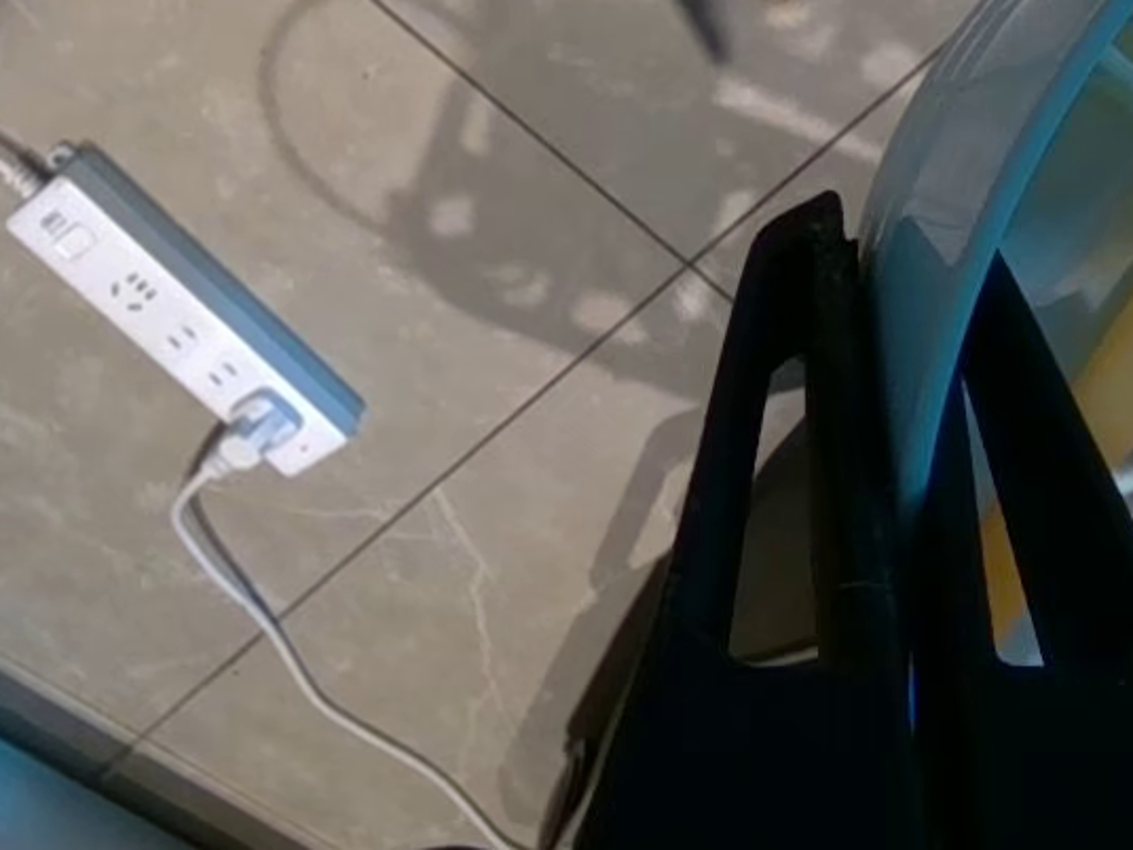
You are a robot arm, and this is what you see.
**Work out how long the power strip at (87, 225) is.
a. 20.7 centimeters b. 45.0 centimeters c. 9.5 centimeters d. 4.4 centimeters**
a. 20.7 centimeters

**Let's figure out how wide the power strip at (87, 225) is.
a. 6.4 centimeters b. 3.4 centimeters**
a. 6.4 centimeters

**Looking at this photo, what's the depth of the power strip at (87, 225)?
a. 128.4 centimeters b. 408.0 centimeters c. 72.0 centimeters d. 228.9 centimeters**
c. 72.0 centimeters

